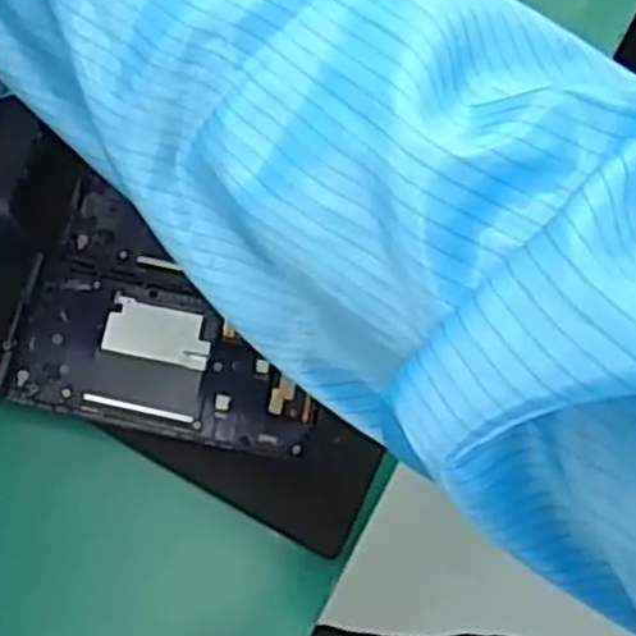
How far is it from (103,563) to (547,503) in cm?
32.4

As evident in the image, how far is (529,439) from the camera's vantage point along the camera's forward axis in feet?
0.767

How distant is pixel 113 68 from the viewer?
268mm

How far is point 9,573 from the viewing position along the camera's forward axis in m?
0.479

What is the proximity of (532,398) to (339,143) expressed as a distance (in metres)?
0.079

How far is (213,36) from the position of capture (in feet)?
0.836

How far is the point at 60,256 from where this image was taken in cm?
47.1

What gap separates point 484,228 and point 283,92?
71mm

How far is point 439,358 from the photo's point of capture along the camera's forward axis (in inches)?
9.07

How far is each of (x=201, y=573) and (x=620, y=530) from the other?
1.093 ft

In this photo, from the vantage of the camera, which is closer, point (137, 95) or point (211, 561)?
point (137, 95)

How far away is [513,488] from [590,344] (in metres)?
0.049

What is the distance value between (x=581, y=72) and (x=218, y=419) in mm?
268

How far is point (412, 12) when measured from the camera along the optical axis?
0.777ft

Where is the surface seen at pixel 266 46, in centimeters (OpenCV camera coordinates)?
(-1.5, -8.0, 25.2)

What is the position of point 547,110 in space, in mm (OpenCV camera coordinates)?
(56, -52, 225)

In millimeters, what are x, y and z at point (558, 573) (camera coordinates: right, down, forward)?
(63, 67, 266)

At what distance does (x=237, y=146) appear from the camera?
261mm

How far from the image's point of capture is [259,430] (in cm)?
46.1
